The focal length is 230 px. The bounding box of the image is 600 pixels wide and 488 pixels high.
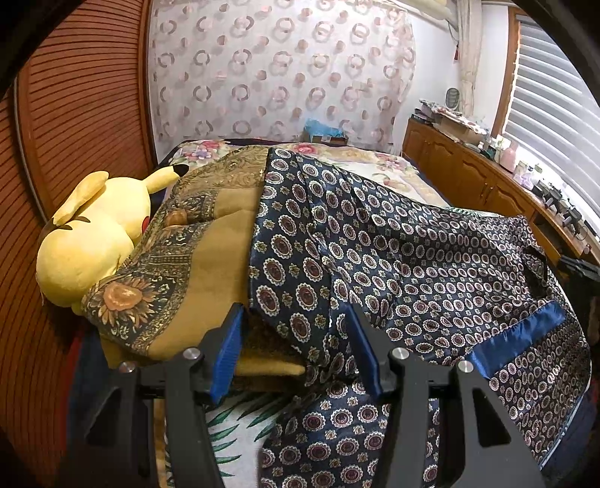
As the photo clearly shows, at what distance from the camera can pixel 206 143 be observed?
43.95 inches

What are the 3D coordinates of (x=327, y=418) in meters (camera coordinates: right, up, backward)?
(0.020, -0.115, -0.125)

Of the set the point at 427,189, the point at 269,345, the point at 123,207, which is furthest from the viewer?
the point at 427,189

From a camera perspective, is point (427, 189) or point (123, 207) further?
point (427, 189)

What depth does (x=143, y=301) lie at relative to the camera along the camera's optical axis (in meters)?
0.131

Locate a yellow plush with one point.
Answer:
(94,233)

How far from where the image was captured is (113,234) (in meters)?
0.367

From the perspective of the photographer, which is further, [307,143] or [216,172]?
[307,143]

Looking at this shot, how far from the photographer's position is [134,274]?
154 mm

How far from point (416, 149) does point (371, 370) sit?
231.3cm

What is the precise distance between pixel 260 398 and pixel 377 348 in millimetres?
106

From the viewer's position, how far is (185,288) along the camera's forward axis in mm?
148

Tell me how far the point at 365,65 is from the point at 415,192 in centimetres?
134.9

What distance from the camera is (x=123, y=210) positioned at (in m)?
0.417

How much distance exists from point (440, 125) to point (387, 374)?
7.062 feet

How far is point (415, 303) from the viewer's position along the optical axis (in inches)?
7.92

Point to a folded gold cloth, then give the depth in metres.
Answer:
(210,270), 0.153 metres

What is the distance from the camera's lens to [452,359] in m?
0.154

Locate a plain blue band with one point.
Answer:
(518,334)

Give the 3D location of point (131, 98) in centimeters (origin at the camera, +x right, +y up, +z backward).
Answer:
(-69.9, 63.3, -61.3)
